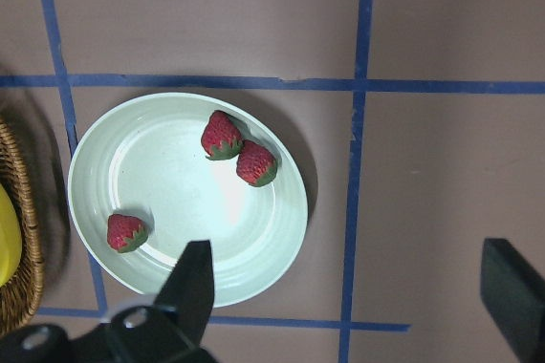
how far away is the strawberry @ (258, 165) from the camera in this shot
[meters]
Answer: 0.341 meters
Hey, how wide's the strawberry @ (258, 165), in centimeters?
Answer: 3.0 centimeters
